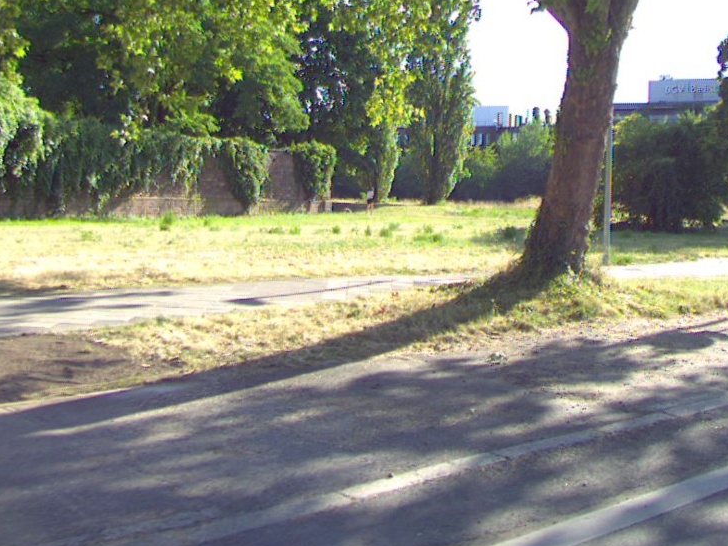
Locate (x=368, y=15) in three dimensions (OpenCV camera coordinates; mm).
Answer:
(77, -4993, 19787)

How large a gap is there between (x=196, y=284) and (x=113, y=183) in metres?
27.2

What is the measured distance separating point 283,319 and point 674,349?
12.8ft

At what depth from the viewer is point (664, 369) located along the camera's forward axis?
8.99m

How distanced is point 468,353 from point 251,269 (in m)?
6.38

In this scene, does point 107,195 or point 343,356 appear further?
point 107,195

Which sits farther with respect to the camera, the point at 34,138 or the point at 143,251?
the point at 34,138

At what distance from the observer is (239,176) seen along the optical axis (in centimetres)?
4595

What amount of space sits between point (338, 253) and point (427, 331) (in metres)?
9.55

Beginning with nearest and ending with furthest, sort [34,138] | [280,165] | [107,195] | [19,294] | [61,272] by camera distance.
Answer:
[19,294]
[61,272]
[34,138]
[107,195]
[280,165]

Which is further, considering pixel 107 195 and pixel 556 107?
pixel 107 195

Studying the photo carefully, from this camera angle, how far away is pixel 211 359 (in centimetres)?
837

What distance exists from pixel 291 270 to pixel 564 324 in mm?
5449

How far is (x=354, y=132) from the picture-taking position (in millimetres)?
64494

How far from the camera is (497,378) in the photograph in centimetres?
832

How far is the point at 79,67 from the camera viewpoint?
141 ft

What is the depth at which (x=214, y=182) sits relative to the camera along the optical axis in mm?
44848

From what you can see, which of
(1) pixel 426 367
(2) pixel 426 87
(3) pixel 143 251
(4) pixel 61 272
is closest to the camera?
(1) pixel 426 367

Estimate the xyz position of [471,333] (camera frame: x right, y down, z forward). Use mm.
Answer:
(1088, 585, 10224)

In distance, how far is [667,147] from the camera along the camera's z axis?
134 ft

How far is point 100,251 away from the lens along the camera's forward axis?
17901 mm

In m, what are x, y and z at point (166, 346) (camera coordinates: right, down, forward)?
(-1.73, 0.62, 8.65)

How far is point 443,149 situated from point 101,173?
37901 millimetres
